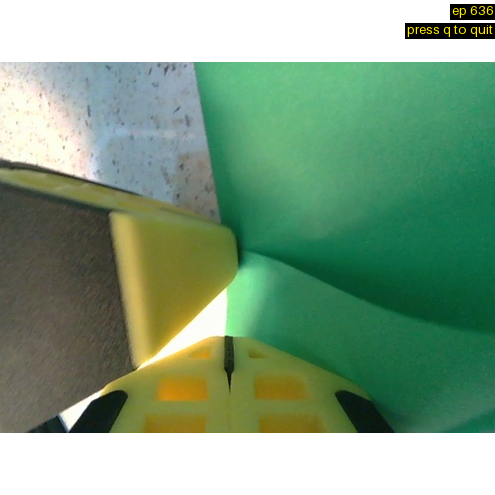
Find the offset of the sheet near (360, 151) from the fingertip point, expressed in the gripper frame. Estimate: 2.6 cm to the right, 5.7 cm up and 0.0 cm forward.
